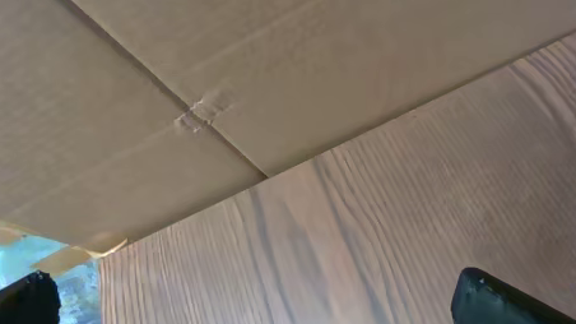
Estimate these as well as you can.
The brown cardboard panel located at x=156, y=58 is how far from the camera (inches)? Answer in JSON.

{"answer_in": 9}

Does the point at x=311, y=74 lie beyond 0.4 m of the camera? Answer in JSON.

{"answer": false}

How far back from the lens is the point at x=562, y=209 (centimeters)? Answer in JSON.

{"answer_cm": 32}

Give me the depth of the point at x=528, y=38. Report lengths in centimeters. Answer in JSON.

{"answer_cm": 35}

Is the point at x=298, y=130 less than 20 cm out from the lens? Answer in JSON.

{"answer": false}

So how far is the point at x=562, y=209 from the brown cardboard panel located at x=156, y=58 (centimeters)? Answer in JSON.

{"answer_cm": 30}

